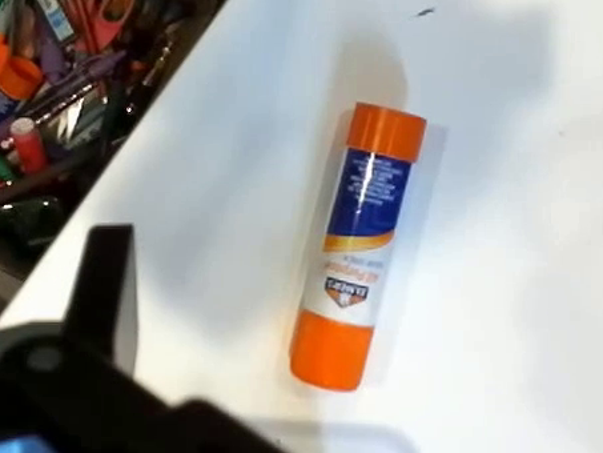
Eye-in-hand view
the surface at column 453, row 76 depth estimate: 37.8 cm.
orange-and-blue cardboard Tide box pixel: Not in frame.
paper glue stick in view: Yes.
